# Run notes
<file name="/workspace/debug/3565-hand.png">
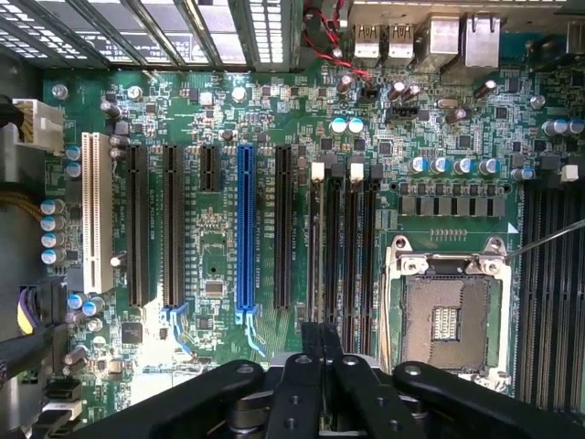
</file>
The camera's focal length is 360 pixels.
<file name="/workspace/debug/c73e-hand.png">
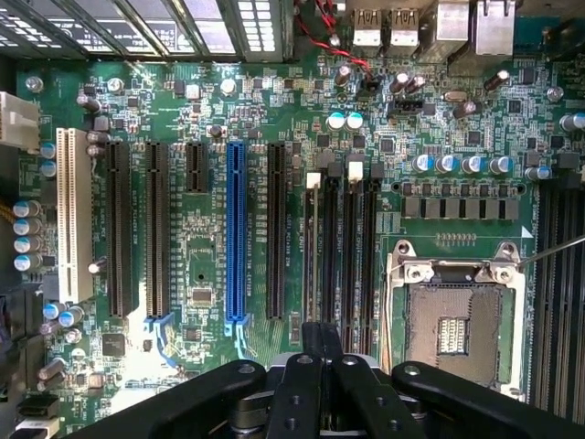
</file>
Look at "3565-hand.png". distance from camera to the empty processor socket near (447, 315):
8.2 inches
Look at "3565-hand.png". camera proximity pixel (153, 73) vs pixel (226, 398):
Pixel (226, 398)
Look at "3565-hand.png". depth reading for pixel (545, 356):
8.3 inches
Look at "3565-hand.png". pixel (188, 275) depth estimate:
8.1 inches
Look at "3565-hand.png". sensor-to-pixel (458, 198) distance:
7.9 inches
